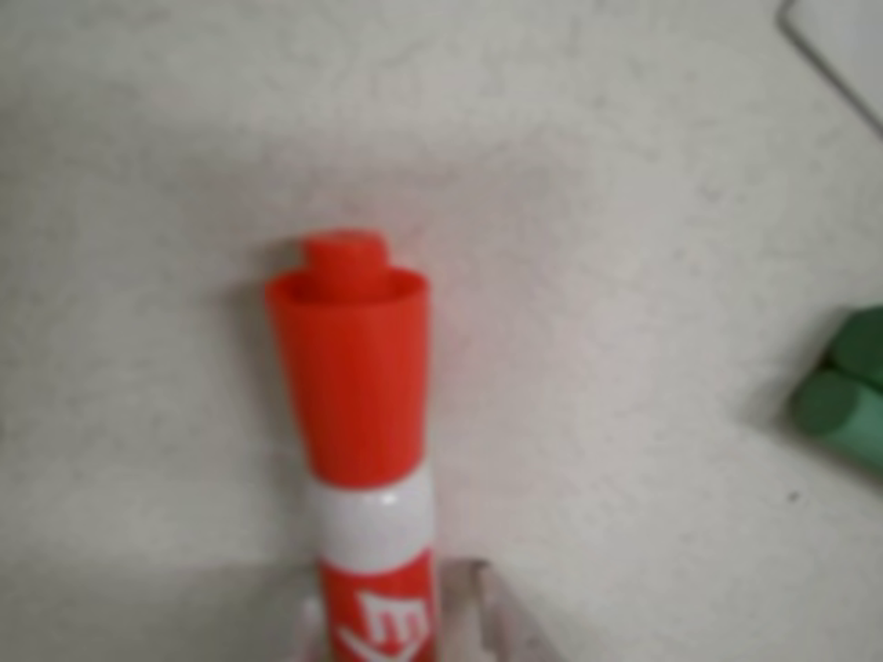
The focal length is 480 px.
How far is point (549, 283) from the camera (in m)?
0.071
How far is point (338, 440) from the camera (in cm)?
6.1
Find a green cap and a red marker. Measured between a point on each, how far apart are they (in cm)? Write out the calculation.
Green cap: at (835, 407), depth ≈ 7.2 cm
Red marker: at (348, 313), depth ≈ 5.4 cm
Difference in the image plane ≈ 7.1 cm
Depth difference = 7.2 − 5.4 = 1.8 cm
Distance = √(difference in the image plane² + depth difference²) = √(7.1² + 1.8²) = 7.3 cm
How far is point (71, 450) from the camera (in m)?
0.079
